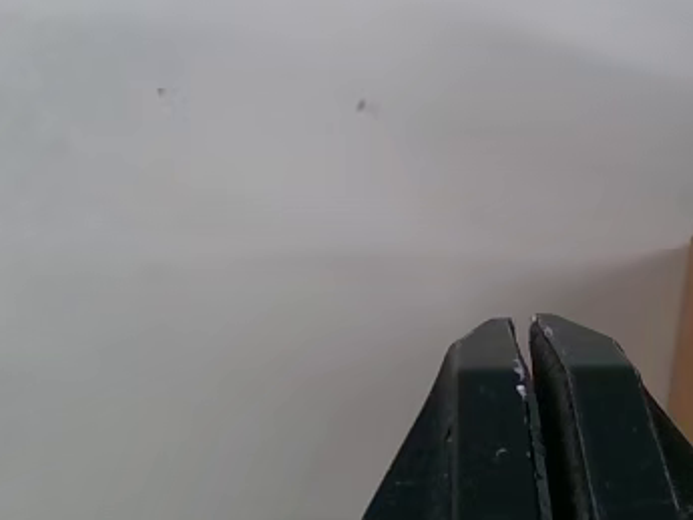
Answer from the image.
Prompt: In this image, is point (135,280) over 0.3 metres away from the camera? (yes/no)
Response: No.

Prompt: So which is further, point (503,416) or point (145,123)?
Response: point (145,123)

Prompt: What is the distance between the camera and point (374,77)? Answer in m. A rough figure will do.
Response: 0.18

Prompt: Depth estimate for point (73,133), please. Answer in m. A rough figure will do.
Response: 0.17

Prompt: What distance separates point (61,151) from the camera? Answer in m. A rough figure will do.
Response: 0.16

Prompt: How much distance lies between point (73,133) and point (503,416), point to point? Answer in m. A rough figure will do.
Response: 0.12

